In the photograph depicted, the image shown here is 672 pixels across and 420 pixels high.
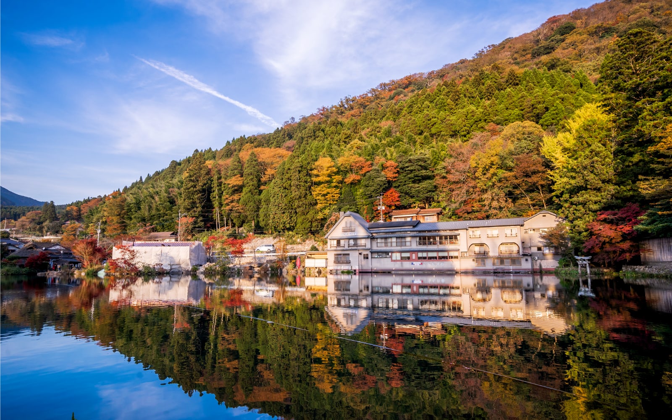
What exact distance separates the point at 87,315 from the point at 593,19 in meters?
83.1

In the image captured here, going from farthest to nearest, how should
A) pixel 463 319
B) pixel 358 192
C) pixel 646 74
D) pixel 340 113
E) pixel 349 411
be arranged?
1. pixel 340 113
2. pixel 358 192
3. pixel 646 74
4. pixel 463 319
5. pixel 349 411

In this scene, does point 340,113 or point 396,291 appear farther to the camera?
point 340,113

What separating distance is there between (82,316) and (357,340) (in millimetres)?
9456

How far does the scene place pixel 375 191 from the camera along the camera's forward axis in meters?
36.0

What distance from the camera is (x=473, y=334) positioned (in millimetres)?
7746

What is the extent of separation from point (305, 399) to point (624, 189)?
25.5m

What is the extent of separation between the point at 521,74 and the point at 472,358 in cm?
5423

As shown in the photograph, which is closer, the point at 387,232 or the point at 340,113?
the point at 387,232

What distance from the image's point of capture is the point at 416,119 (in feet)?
156

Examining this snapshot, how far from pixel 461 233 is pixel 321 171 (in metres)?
17.5

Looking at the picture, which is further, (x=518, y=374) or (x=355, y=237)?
(x=355, y=237)

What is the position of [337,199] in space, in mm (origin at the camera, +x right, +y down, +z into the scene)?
(166, -1213, 38094)

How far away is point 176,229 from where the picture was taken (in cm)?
4766

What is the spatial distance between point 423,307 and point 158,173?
7947 centimetres

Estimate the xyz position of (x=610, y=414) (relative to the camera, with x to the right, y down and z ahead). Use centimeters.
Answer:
(330, 246, 404)

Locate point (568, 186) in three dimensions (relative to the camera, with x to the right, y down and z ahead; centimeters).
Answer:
(1680, -171, 2427)

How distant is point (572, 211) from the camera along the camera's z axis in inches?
934

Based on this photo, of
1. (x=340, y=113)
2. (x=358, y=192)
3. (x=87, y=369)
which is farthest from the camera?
(x=340, y=113)

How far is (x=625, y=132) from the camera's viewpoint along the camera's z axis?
71.2 ft

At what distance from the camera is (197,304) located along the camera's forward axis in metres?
13.2

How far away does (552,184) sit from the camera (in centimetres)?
2995

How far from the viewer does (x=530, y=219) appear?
2778 centimetres
